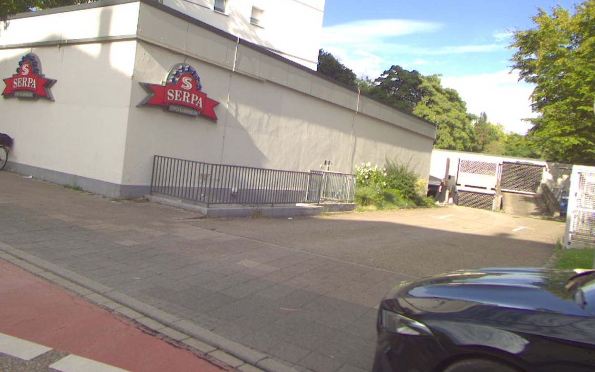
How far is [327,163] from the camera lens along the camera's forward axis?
1858cm

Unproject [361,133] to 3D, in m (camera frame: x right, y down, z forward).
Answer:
(2.72, -2.15, 20.84)

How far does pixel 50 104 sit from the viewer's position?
12.4 m

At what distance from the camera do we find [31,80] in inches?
499

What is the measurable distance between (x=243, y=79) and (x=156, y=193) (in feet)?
14.2

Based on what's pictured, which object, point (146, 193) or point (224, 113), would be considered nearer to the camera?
point (146, 193)

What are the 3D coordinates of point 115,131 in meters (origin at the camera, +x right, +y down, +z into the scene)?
(-4.20, -1.22, 10.82)

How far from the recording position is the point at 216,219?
1024cm

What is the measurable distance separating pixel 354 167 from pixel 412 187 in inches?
146

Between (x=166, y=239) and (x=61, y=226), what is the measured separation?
69.3 inches

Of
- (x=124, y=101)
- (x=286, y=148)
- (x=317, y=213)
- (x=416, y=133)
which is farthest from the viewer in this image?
(x=416, y=133)

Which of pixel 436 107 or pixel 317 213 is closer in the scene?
pixel 317 213

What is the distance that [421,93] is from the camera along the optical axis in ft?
220

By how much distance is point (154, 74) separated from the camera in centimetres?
1104

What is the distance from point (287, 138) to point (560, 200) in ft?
77.8

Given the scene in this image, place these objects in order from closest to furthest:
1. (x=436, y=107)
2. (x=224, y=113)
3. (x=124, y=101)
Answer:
(x=124, y=101)
(x=224, y=113)
(x=436, y=107)

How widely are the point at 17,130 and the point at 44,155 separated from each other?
5.34ft

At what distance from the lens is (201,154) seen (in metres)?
12.7

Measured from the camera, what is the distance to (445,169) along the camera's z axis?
3589 cm

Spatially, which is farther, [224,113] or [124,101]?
[224,113]

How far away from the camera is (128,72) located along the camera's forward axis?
34.7 feet

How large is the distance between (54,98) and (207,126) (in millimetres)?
4074

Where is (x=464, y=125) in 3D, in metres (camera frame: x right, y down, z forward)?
(22.72, -8.00, 67.35)
